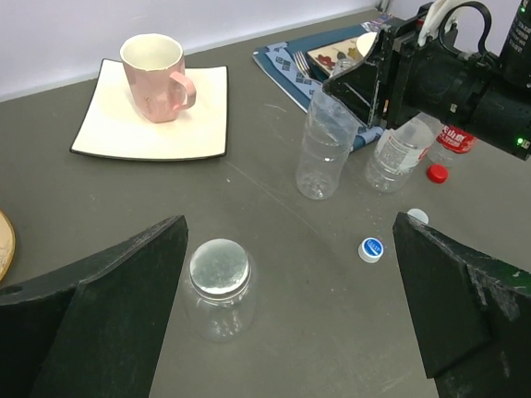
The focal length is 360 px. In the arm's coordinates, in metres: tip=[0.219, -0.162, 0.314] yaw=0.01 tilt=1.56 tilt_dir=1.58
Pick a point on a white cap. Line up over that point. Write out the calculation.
White cap: at (370, 249)
Going straight down, the gripper lands at: (252, 373)
Gap right in the picture ≈ 0.144 m
Gap up in the picture ≈ 0.149 m
Picture right, in the arm's axes = (cos(yaw), sin(yaw)) = (cos(0.01), sin(0.01)) = (1.000, 0.010)
Picture up, in the arm's axes = (-sin(yaw), cos(yaw)) = (-0.010, 1.000)
Move = gap right * picture right + gap up * picture up = 0.144 * (1.000, 0.010) + 0.149 * (-0.010, 1.000) = (0.143, 0.150) m
Target = tip + move = (0.219, -0.162) + (0.143, 0.150) = (0.362, -0.012) m
Length of the move = sqrt(0.143^2 + 0.150^2) = 0.207 m
Lined up before moving (within 0.02 m)? 0.207 >= 0.02, so no
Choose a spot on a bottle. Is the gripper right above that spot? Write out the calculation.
Bottle: at (402, 148)
Going straight down, the gripper lands at: (252, 373)
Gap right in the picture ≈ 0.174 m
Gap up in the picture ≈ 0.252 m
Picture right, in the arm's axes = (cos(yaw), sin(yaw)) = (cos(0.01), sin(0.01)) = (1.000, 0.010)
Picture up, in the arm's axes = (-sin(yaw), cos(yaw)) = (-0.010, 1.000)
Move = gap right * picture right + gap up * picture up = 0.174 * (1.000, 0.010) + 0.252 * (-0.010, 1.000) = (0.171, 0.254) m
Target = tip + move = (0.219, -0.162) + (0.171, 0.254) = (0.390, 0.092) m
Length of the move = sqrt(0.171^2 + 0.254^2) = 0.306 m
Lined up (within 0.02 m)? 0.306 >= 0.02, so no
